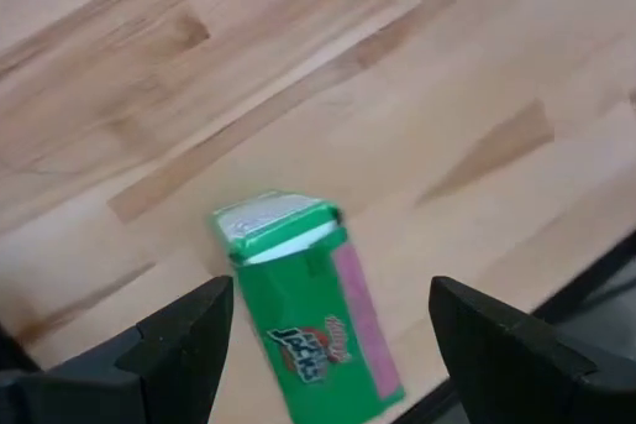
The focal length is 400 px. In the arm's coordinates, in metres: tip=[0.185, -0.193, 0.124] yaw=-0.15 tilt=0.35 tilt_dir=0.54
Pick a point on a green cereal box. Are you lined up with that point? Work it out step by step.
Green cereal box: pixel (304, 324)
Going straight down, the gripper lands at: (316, 278)
Offset right in the picture ~ -0.004 m
Offset up in the picture ~ -0.015 m
Picture right, in the arm's axes = (cos(yaw), sin(yaw)) = (cos(-0.15), sin(-0.15)) = (0.989, -0.149)
Picture up, in the arm's axes = (-sin(yaw), cos(yaw)) = (0.149, 0.989)
Move = offset right * picture right + offset up * picture up = -0.004 * (0.989, -0.149) + (-0.015) * (0.149, 0.989) = (-0.006, -0.014) m
Goal = tip + move = (0.185, -0.193) + (-0.006, -0.014) = (0.179, -0.207) m
Length of the move = sqrt((-0.006)**2 + (-0.014)**2) = 0.015 m
Lined up (within 0.02 m)? 0.015 < 0.02, so yes
